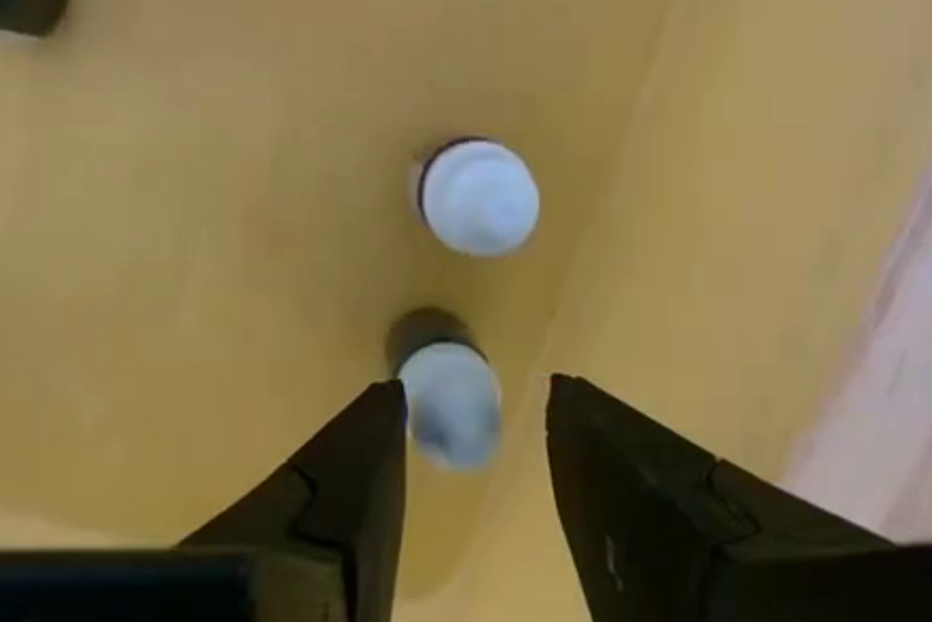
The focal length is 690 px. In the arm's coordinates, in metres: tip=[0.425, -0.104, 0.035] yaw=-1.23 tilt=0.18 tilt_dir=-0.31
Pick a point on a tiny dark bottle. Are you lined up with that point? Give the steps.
Tiny dark bottle: at (444, 394)
Where the gripper would land: (470, 395)
Error right in the image: about -0.005 m
Error up in the image: about 0.001 m
Image right, in the arm's axes = (cos(yaw), sin(yaw)) = (cos(-1.23), sin(-1.23)) = (0.334, -0.942)
Image up, in the arm's axes = (-sin(yaw), cos(yaw)) = (0.942, 0.334)
Move = error right * image right + error up * image up = -0.005 * (0.334, -0.942) + 0.001 * (0.942, 0.334) = (-0.001, 0.005) m
Target = tip + move = (0.425, -0.104) + (-0.001, 0.005) = (0.424, -0.099) m
Length of the move = sqrt((-0.001)^2 + 0.005^2) = 0.005 m
Lined up (within 0.02 m)? 0.005 < 0.02, so yes
